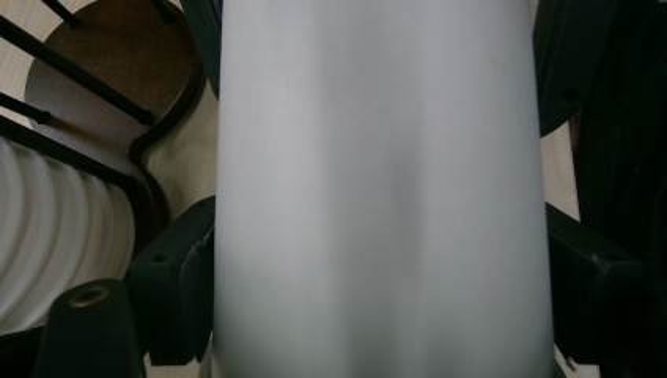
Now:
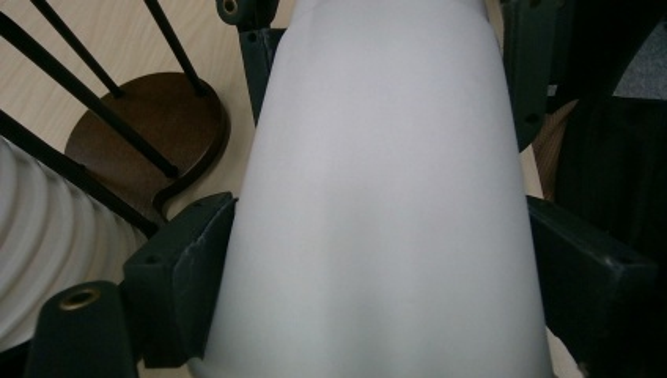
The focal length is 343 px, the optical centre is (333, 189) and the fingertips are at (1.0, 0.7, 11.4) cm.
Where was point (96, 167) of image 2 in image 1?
[62, 113]
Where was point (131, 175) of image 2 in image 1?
[101, 122]
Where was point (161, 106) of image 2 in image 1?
[125, 37]
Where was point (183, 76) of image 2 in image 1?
[146, 1]
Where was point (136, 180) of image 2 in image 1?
[107, 127]
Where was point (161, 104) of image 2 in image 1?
[125, 35]
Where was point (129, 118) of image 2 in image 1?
[91, 55]
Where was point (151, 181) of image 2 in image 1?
[124, 129]
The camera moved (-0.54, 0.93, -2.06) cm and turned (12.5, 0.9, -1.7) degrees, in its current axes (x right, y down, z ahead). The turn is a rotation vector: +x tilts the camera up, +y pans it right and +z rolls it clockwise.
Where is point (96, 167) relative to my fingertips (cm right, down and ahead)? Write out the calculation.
Match in image 1: (62, 113)
Lens distortion: small
Without the rotation = (62, 113) rotated by (-12.5, -0.9, 1.7) degrees = (62, 181)
Shift in x = 62 − 96 = -34 px
Pixels from centre = 62 − 333 = -271 px
Depth = (focal length × move right − pixels from centre × move ahead) ÷ shift = (343 × (-0.54) − (-271) × (-2.06)) ÷ (-34) = (-185.22 − 558.26) ÷ (-34) = -743.48 ÷ (-34) = 21.9 cm
Right of the camera ≈ -15.3 cm
Down from the camera ≈ -1.4 cm
From the fingertips = (right, down, depth) − fingertips = (-15.3, -1.4, 21.9) − (1.0, 0.7, 11.4) = (-16.3, -2.1, 10.5) cm
Is that point where the fingertips would close? no
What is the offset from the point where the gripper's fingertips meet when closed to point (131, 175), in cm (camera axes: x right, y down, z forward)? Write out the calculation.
Match in image 1: (101, 122)
Lens distortion: small
Without the rotation = (101, 122) rotated by (-12.5, -0.9, 1.7) degrees = (99, 191)
Shift in x = 99 − 131 = -32 px
Pixels from centre = 99 − 333 = -234 px
Depth = (focal length × move right − pixels from centre × move ahead) ÷ shift = (343 × (-0.54) − (-234) × (-2.06)) ÷ (-32) = (-185.22 − 482.04) ÷ (-32) = -667.26 ÷ (-32) = 20.9 cm
Right of the camera ≈ -12.5 cm
Down from the camera ≈ -0.8 cm
From the fingertips = (right, down, depth) − fingertips = (-12.5, -0.8, 20.9) − (1.0, 0.7, 11.4) = (-13.5, -1.5, 9.5) cm
Is that point where the fingertips would close? no
